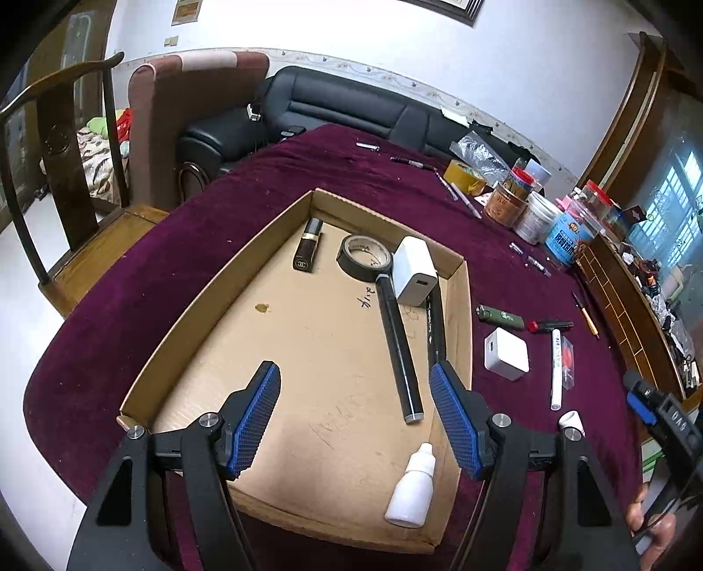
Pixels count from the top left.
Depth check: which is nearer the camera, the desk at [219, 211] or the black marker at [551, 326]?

desk

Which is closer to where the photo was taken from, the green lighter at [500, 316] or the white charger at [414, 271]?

white charger

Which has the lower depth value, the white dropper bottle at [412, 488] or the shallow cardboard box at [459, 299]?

white dropper bottle

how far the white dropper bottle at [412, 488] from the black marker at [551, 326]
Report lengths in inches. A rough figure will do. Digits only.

13

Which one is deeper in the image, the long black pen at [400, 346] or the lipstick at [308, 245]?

lipstick

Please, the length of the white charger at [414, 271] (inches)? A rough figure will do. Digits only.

3

